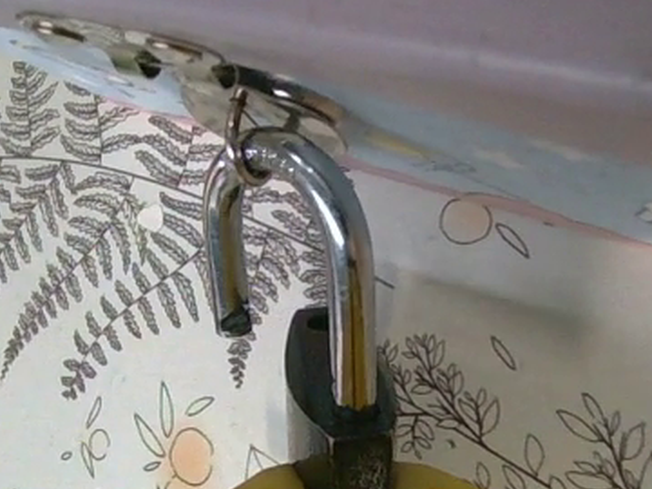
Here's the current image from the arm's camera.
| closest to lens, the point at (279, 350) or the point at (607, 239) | the point at (607, 239) |
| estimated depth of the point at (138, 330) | 144 millimeters |
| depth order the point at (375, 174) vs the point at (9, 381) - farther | the point at (9, 381) |
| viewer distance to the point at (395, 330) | 115 millimeters |
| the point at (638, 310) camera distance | 97 millimeters |
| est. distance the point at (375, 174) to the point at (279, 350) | 35 millimeters |
